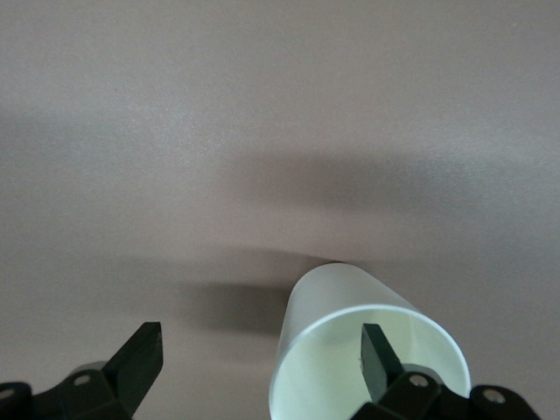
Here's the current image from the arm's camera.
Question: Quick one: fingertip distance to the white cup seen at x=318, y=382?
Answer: Approximately 39 mm.

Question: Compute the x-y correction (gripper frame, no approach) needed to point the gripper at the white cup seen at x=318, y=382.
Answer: Right 28 mm, down 26 mm.

